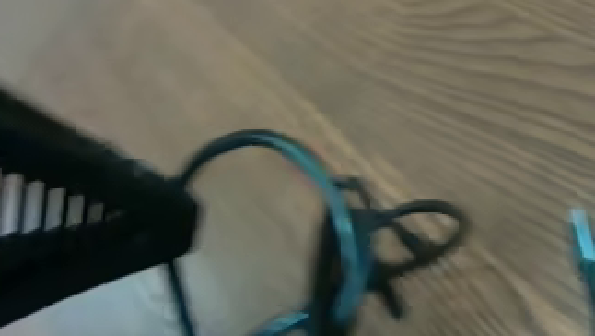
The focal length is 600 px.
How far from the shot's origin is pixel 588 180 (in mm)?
280

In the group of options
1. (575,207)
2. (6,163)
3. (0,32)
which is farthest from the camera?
(0,32)

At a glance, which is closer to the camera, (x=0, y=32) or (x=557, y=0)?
(x=557, y=0)

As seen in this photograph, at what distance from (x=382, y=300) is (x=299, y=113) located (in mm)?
170

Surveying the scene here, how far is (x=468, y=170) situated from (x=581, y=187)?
6.6 centimetres

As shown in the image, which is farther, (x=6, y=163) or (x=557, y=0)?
(x=557, y=0)

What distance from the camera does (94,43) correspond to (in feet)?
2.421

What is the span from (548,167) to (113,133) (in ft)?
1.433

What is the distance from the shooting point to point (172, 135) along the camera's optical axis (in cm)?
54.3

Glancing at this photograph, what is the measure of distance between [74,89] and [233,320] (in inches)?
16.45

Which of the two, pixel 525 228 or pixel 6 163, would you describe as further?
pixel 525 228

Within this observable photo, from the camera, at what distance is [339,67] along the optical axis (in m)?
0.441

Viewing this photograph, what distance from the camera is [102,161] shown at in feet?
0.507

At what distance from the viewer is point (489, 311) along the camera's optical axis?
0.283 metres

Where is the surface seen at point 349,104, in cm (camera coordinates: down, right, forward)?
(-4.3, 3.7, 41.7)

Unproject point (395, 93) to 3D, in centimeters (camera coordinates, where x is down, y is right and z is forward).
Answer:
(-4.9, 6.5, 39.5)

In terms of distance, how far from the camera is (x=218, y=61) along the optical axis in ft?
1.804

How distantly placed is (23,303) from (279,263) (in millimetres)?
247

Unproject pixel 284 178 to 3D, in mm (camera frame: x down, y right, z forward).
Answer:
(8, -7, 425)

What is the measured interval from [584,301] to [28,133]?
0.755ft

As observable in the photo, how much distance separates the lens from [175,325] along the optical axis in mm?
425

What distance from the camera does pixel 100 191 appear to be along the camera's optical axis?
0.155 metres

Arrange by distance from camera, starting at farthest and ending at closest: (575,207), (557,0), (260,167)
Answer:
(260,167), (557,0), (575,207)
